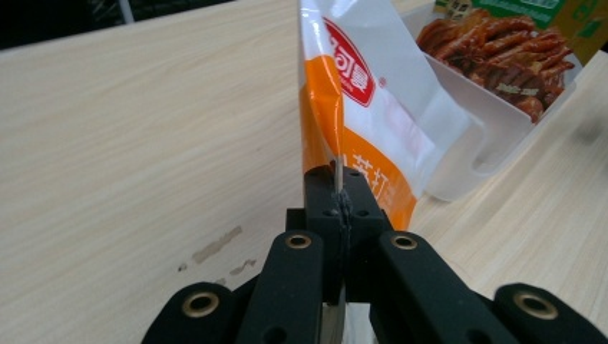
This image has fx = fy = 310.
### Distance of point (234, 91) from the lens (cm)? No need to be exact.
32

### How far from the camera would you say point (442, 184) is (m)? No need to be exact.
0.27

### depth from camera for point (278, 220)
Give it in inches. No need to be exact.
9

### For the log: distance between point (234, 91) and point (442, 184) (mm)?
220

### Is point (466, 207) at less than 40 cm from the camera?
Yes.

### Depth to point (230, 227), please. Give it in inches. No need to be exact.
9

